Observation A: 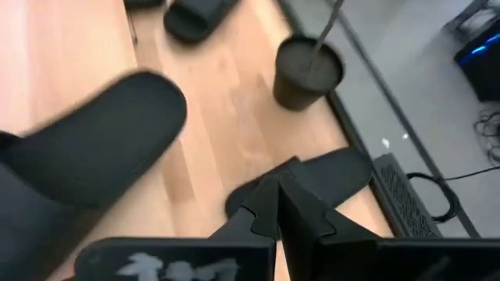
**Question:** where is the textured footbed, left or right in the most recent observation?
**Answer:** left

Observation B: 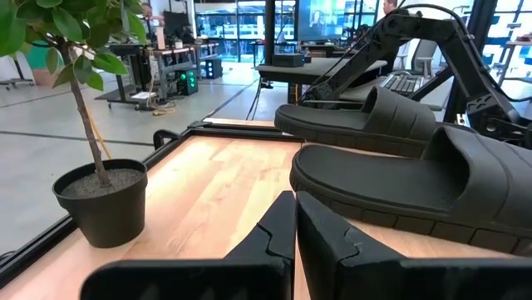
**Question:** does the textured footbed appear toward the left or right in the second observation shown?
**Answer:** right

